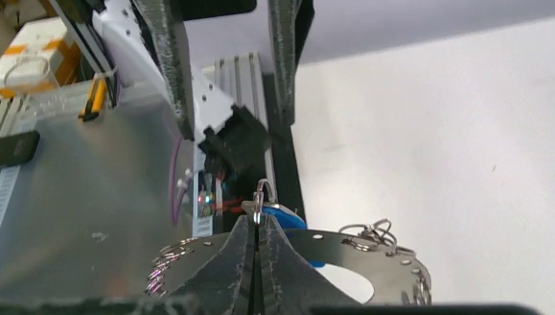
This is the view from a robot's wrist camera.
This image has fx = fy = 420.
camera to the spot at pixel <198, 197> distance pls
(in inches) About 25 inches.
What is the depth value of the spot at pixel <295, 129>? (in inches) The depth is 27 inches.
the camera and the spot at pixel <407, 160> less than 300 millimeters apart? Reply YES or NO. NO
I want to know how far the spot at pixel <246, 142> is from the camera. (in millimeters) I'd say 558 millimeters.
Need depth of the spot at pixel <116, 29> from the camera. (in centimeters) Maybe 48 centimeters.
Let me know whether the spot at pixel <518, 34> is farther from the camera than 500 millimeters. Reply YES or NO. YES
